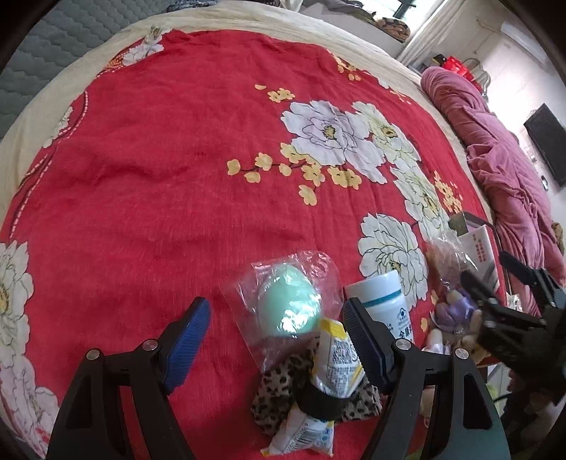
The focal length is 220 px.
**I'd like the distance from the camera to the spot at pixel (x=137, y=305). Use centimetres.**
Looks like 12.1 cm.

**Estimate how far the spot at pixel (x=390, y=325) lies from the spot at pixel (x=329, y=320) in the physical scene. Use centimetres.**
About 5.6 cm apart.

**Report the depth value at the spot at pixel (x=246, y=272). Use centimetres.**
Estimated at 14.5 cm.

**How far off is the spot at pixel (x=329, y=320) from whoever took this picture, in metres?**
The depth is 0.127 m.

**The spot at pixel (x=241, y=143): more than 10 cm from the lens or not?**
Yes.

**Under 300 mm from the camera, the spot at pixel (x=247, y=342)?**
Yes.

